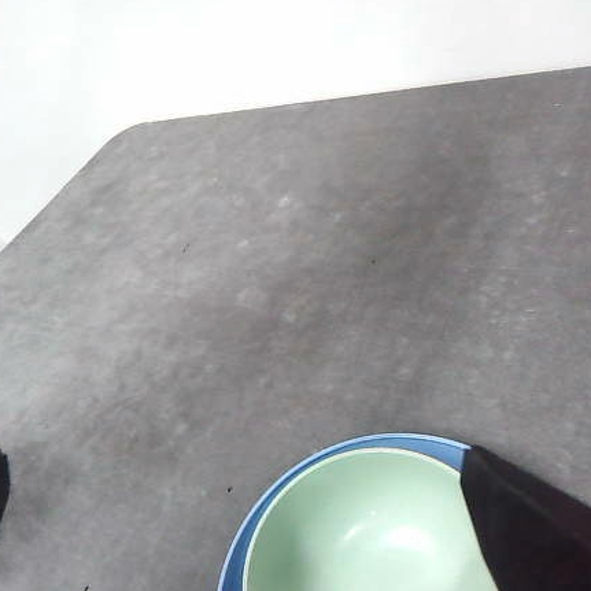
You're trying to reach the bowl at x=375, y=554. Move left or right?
right
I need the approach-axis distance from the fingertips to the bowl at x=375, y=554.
~191 millimetres
